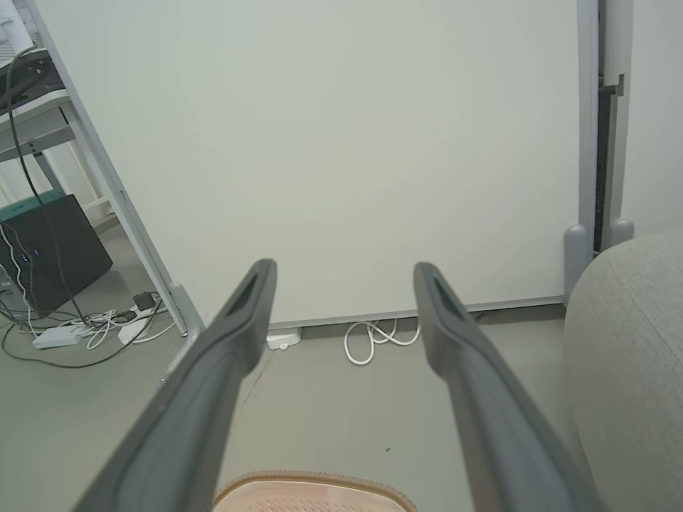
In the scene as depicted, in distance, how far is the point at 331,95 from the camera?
646 mm

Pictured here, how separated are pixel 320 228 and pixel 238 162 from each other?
22.4cm

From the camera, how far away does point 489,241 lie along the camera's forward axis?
0.724 meters

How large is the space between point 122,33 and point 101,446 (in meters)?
0.914

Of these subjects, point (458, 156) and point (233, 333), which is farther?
point (458, 156)

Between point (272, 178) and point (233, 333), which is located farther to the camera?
point (272, 178)

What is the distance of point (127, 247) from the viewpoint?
7.754ft

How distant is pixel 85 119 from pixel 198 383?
0.949m

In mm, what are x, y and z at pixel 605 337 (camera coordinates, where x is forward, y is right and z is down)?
(358, 279, 86)

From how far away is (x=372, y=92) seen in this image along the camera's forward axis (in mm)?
630

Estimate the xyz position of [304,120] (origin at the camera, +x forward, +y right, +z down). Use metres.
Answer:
(0.678, -0.073, -0.264)

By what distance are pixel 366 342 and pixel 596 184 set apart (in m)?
0.610

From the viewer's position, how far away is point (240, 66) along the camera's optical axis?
653 mm

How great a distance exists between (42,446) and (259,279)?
118.1 centimetres

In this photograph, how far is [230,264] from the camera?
886 mm

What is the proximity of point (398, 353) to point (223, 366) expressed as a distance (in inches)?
31.88

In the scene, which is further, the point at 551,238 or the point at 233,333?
the point at 551,238

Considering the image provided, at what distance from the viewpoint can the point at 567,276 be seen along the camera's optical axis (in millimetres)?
725

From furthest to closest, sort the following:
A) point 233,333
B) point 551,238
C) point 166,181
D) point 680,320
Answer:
point 166,181, point 551,238, point 680,320, point 233,333

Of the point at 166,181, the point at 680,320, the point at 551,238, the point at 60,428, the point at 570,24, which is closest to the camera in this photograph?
the point at 680,320

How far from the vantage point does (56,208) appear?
5.869 feet

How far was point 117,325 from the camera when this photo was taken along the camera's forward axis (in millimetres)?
1333

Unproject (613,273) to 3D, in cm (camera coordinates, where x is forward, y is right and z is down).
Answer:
(38.9, 31.3, 2.0)
